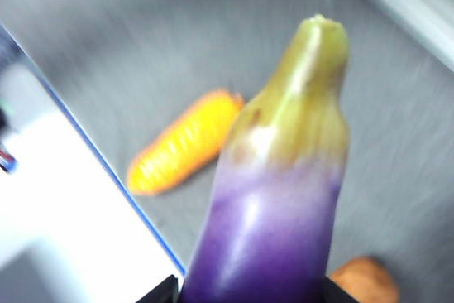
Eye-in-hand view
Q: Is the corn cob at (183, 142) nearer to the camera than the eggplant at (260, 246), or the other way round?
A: The eggplant is closest.
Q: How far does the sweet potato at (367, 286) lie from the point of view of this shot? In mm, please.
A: About 296 millimeters.
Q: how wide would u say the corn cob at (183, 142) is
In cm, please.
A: My estimate is 5.1 centimeters.
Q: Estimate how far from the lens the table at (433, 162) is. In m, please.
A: It's 0.334 meters away.
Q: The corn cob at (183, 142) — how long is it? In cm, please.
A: close to 14.2 centimeters
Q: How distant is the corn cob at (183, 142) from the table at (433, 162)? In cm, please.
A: Just about 22.7 centimeters.
